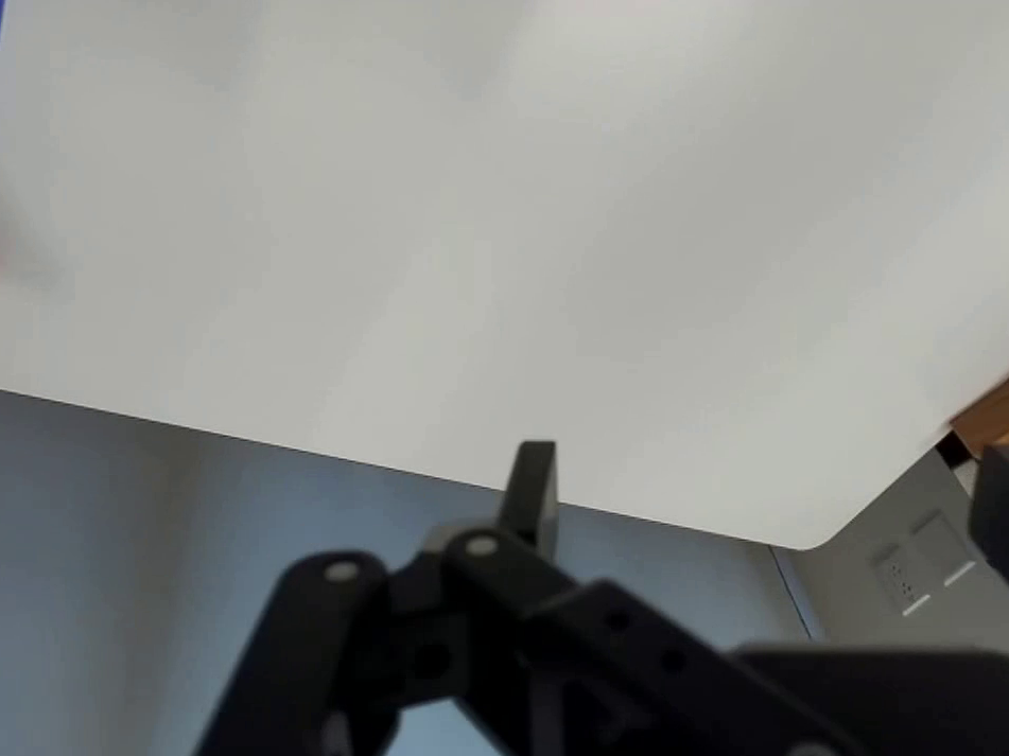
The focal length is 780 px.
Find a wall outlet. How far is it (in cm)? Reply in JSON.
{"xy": [894, 574], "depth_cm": 124.0}
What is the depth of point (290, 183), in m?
0.284
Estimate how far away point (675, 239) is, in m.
0.338
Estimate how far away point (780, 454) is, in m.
0.456
